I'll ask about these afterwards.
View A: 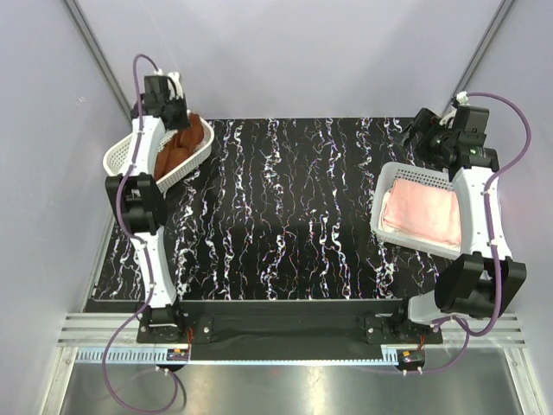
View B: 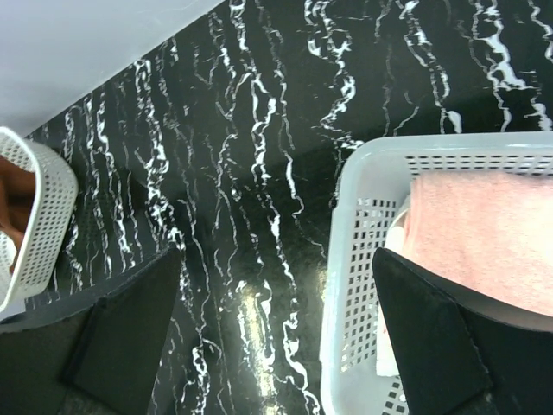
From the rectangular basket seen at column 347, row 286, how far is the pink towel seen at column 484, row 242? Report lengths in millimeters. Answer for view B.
125 millimetres
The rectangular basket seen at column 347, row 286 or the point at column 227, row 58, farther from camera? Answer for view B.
the point at column 227, row 58
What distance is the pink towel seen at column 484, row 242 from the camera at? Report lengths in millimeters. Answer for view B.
291 millimetres
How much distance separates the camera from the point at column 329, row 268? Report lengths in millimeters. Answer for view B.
300 millimetres
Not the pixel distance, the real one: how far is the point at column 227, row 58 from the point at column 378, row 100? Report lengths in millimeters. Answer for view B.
240 millimetres
